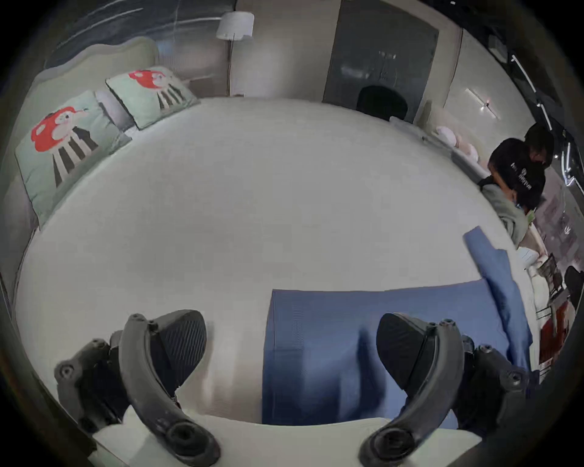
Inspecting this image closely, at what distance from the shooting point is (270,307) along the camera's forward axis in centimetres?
12.2

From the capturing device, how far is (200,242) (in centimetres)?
15.3

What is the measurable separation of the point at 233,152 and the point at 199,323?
0.279m

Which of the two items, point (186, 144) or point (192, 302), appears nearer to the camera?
point (192, 302)

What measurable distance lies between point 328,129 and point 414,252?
0.395 meters

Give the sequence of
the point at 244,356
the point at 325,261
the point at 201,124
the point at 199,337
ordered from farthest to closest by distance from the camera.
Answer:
the point at 201,124
the point at 325,261
the point at 244,356
the point at 199,337

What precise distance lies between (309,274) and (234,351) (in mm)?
87

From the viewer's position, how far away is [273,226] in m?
0.175

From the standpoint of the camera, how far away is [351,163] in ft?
0.952

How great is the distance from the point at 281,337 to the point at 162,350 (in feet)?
0.261

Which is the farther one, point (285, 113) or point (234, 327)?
point (285, 113)

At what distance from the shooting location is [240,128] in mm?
364

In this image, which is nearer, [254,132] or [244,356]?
[244,356]

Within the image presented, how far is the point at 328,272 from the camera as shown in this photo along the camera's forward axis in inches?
5.84

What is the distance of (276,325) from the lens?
0.371ft

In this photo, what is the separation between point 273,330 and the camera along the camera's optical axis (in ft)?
0.362

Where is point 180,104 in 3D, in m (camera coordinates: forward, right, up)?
(0.563, -0.540, 0.624)

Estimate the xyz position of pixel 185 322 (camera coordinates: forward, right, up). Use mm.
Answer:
(69, -54, -45)

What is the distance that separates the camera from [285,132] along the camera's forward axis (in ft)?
1.176

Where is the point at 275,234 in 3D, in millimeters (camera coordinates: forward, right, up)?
(169, -17, -1)

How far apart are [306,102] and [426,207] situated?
0.794m

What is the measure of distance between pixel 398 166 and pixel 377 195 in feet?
0.584

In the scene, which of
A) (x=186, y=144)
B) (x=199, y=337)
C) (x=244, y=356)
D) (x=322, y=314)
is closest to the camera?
(x=199, y=337)
